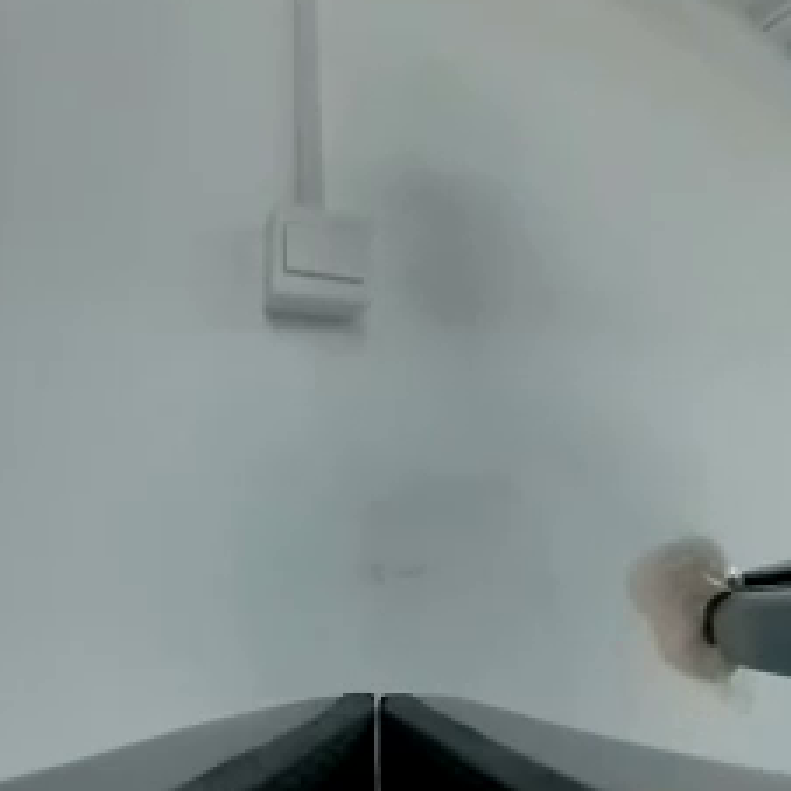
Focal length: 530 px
From the image, the width of the small white box at pixel (320, 253) is estimated at 84 millimeters.
In camera coordinates, the small white box at pixel (320, 253) has a depth of 417 millimeters.
